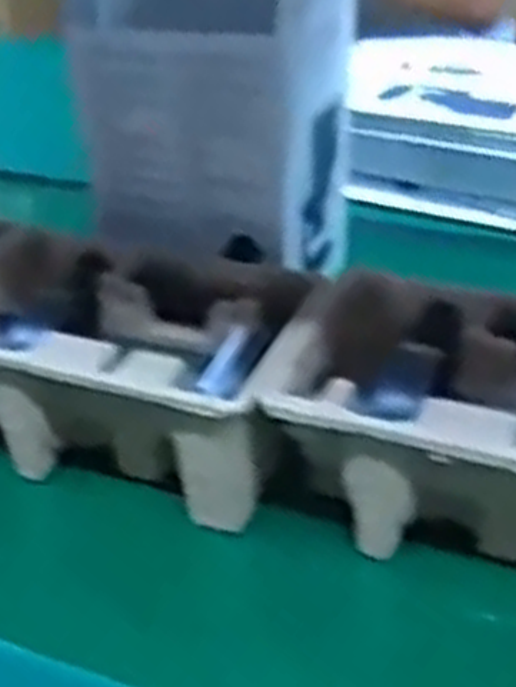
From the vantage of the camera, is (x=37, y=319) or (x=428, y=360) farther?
(x=37, y=319)

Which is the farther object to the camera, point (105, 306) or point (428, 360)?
point (105, 306)

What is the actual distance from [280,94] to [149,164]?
10.3 centimetres

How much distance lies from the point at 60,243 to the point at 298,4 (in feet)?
0.689

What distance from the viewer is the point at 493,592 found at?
0.626m

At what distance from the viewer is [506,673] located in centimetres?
60.2

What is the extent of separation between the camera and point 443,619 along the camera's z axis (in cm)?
62.7

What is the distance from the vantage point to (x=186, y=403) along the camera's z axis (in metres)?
0.604

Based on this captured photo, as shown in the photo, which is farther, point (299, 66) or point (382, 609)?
point (299, 66)

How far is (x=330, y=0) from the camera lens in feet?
2.426

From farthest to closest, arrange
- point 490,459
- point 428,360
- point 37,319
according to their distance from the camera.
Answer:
point 37,319 > point 428,360 > point 490,459

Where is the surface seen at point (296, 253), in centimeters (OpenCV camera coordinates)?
(2.5, -6.0, 77.4)

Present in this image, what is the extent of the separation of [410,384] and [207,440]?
0.116 meters

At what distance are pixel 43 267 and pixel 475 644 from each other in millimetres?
356

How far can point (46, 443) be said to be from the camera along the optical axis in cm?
70.5

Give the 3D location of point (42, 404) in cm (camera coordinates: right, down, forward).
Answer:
(-13.4, 3.8, 68.5)

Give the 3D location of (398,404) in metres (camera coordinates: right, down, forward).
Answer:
(0.075, 0.034, 0.613)

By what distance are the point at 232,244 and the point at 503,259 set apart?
0.840 feet

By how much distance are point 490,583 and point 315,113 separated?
1.085 ft

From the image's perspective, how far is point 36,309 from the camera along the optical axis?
71.2 cm

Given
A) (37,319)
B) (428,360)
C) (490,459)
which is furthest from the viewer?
(37,319)

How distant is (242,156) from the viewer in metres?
0.735

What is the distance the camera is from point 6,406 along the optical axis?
688 millimetres
